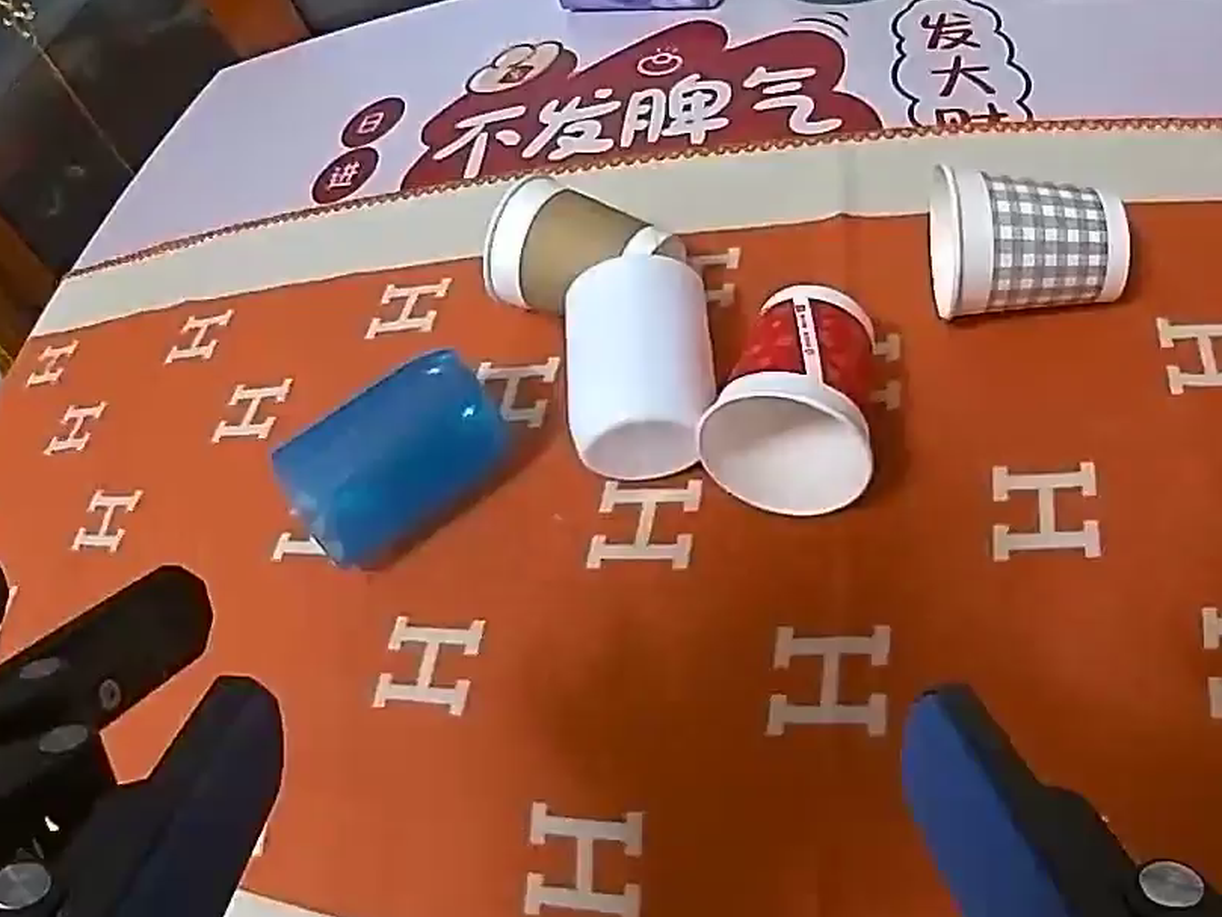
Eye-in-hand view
How long do you think the translucent blue cup at (413, 446) is?
Answer:
10.6 cm
For my lab report, what is the width of the translucent blue cup at (413, 446)?
Answer:
7.3 cm
From the camera, how far is the translucent blue cup at (413, 446)?
Answer:
42.3 cm
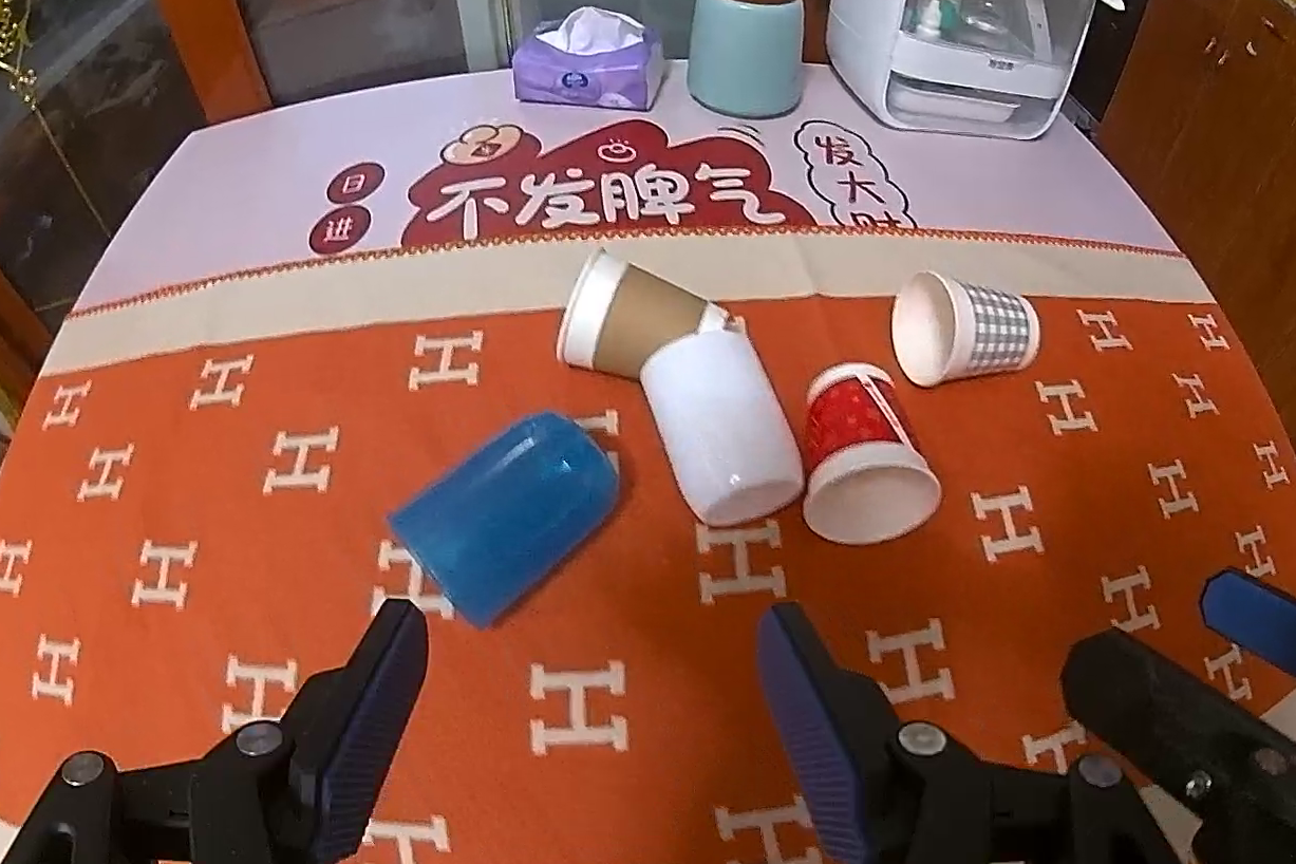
From the camera, how far is the translucent blue cup at (496, 521)?
Answer:
30.3 cm
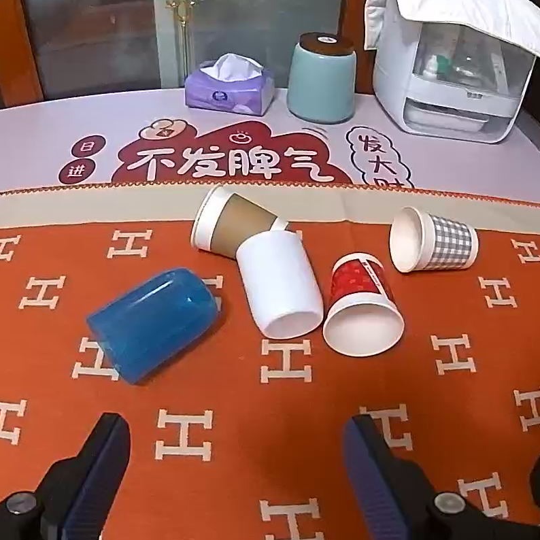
From the camera, how far is the tissue box at (243, 96)?
Answer:
62.7 cm
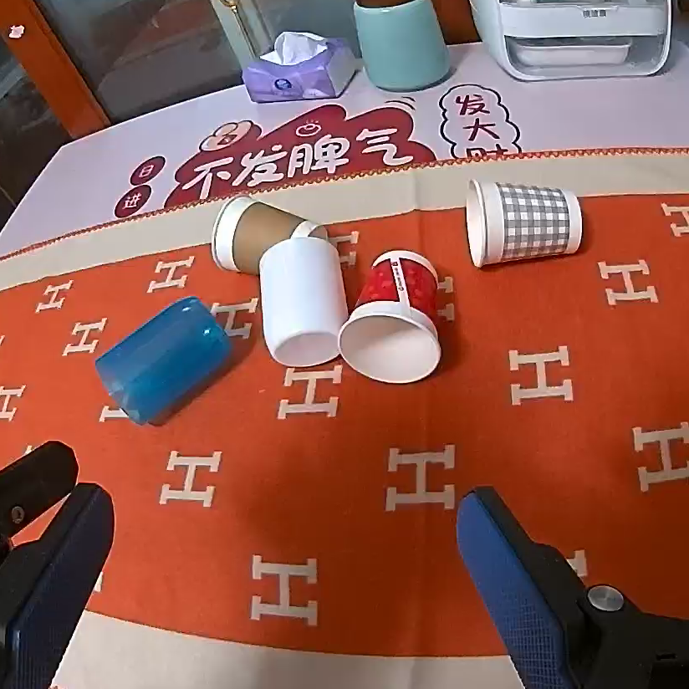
From the camera, how far is the translucent blue cup at (176, 351)?
Answer:
40.6 cm
